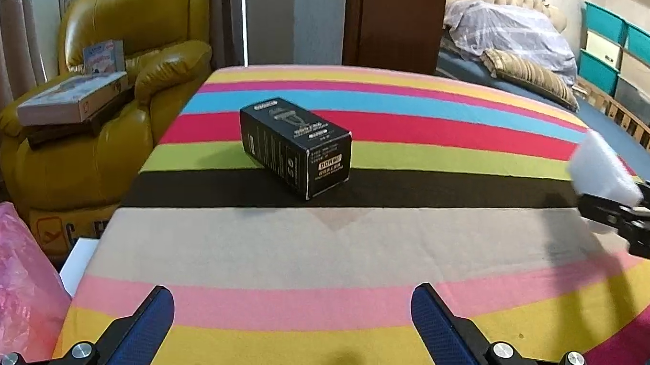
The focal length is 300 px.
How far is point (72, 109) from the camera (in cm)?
66.0
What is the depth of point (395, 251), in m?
0.16
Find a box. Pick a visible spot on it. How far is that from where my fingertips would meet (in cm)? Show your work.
Where the fingertips would meet: at (293, 284), depth ≈ 13.1 cm
Box: at (296, 146), depth ≈ 17.6 cm
Ahead = object depth − fingertip depth = 17.6 − 13.1 = 4.5 cm
Right of the fingertips ≈ 0.2 cm
Down from the fingertips ≈ -7.2 cm
Distance = √(ahead² + right² + down²) = √(4.5² + 0.2² + (-7.2)²) = 8.5 cm
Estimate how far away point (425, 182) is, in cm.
21.1
